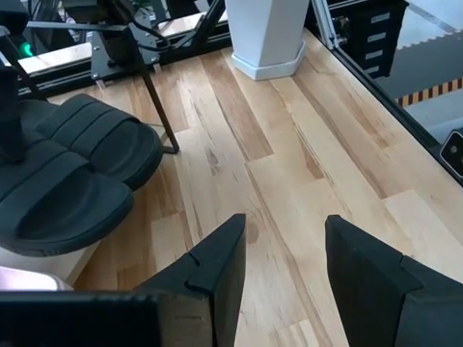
In this picture, the strap at (20,202) is left of the gripper or right?
Answer: Hmm, left.
what sideways move puts the gripper in line with the black slide at (97,130), in centimetres? No need to be exact.
Answer: Looks like 20 cm left.
Would the hand remain short of the strap at (20,202) following a 9 cm forward move along its axis?
Answer: Yes.
